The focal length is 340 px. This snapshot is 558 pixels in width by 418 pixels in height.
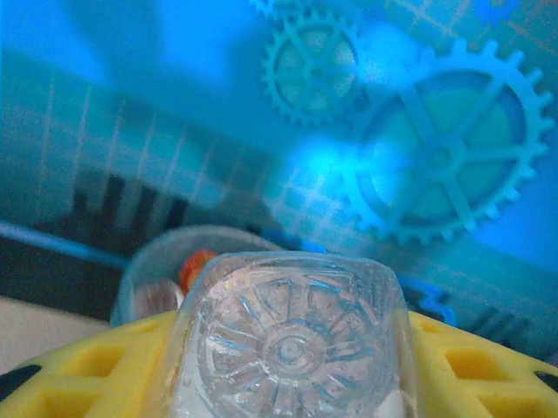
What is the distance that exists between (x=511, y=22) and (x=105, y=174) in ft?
1.683

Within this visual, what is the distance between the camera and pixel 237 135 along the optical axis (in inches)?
16.63

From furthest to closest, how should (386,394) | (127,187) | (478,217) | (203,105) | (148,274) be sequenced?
1. (478,217)
2. (127,187)
3. (203,105)
4. (148,274)
5. (386,394)

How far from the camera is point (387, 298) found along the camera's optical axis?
3.41 inches

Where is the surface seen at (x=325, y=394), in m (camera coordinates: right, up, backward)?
(0.009, -0.038, -0.069)

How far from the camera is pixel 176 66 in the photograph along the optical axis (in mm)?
376

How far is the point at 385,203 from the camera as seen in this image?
1.600 feet

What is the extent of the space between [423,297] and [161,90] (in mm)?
526

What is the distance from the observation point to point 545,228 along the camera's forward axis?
20.64 inches

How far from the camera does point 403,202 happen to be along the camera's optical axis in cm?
48.7

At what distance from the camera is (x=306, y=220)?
19.52 inches

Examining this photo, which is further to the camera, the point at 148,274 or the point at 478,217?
the point at 478,217

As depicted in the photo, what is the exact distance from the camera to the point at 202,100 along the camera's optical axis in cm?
39.8

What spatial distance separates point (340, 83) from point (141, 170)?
271 millimetres

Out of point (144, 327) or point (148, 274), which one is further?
point (148, 274)

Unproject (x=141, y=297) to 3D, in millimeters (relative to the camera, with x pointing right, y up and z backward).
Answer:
(-134, -86, -331)

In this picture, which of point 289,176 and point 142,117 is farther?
point 289,176

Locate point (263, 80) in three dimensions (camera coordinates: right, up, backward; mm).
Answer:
(-18, 148, -390)

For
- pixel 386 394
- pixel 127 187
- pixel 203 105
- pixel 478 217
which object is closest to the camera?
pixel 386 394

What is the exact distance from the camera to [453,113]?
0.422 meters

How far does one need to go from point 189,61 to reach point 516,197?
48.4 centimetres

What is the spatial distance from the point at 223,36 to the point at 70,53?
167mm

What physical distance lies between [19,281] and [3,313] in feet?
0.180
